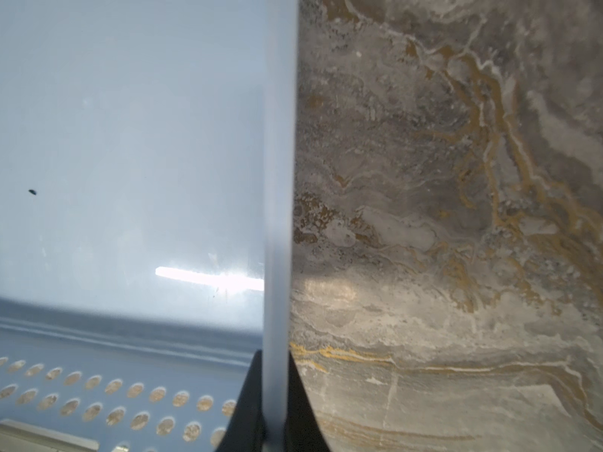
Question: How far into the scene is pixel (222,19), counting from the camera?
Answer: roughly 114 millimeters

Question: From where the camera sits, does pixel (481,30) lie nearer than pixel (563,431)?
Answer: yes

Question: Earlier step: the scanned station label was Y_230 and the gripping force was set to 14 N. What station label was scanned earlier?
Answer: It was Y_230.

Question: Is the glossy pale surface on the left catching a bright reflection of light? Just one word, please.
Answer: Yes

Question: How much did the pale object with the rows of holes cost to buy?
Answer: I can't tell its price from a photo.

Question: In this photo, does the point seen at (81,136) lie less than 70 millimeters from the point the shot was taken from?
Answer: no

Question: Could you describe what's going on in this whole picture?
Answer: A smooth, pale blue-white object with a raised edge and rows of round holes fills the left side. To its right is a brown and grey marbled surface with golden veins. Dark gripper fingers reach in from the bottom, on either side of the object's edge.

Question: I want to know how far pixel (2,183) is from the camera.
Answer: roughly 137 millimeters

